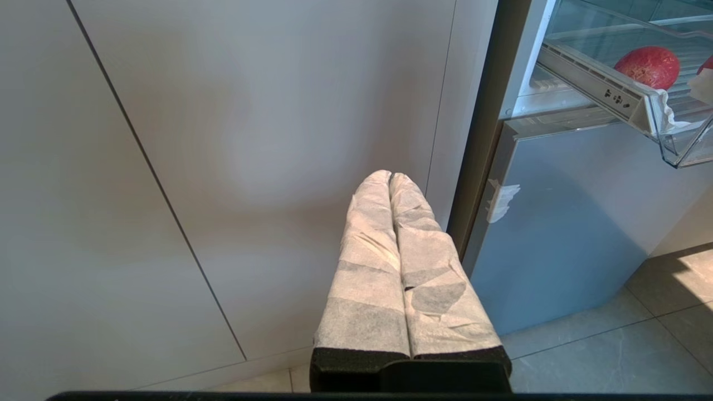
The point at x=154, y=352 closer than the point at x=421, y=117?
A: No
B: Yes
A
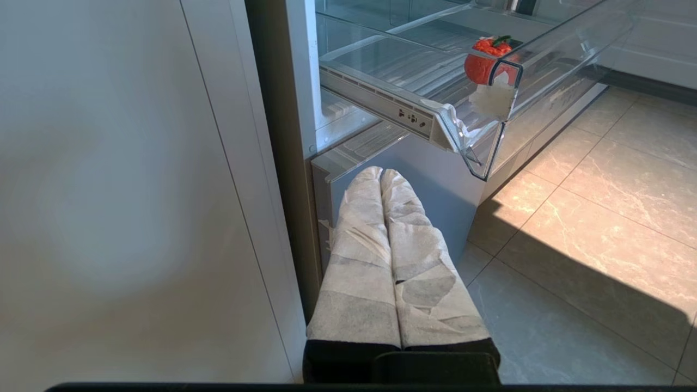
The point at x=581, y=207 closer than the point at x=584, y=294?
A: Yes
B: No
B
